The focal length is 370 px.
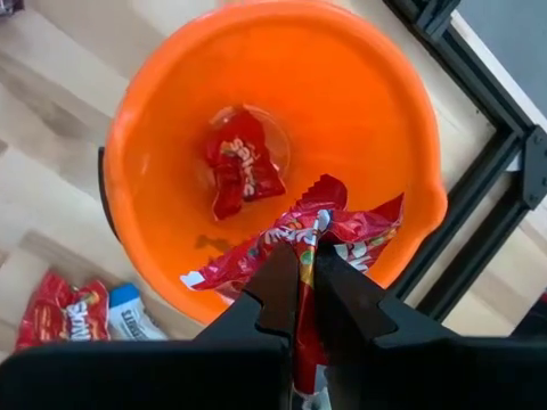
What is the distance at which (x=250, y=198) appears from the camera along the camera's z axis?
29.4 cm

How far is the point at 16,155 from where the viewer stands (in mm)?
269

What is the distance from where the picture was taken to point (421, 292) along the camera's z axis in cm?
37.3

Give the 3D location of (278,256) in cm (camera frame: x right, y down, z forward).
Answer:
(0.1, 1.3, 9.7)

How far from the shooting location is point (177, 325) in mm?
324

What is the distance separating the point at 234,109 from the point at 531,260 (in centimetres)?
36.4

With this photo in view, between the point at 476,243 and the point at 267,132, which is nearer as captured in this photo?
the point at 267,132

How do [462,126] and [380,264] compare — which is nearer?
[380,264]

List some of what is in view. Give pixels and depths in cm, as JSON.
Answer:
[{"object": "flat red candy packet", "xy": [290, 246], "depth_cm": 10.4}, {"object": "round orange plastic bucket", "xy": [381, 103], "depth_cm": 20.4}]

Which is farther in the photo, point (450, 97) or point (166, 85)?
point (450, 97)

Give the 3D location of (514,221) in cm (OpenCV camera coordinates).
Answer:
(24.0, 1.6, 36.4)

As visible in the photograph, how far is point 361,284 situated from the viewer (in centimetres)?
8.0

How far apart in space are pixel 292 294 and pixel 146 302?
270mm

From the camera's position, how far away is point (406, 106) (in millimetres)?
190

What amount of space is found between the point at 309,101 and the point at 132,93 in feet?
0.449

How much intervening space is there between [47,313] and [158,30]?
23.0cm

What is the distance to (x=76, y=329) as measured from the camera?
286mm

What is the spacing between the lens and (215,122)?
0.279m
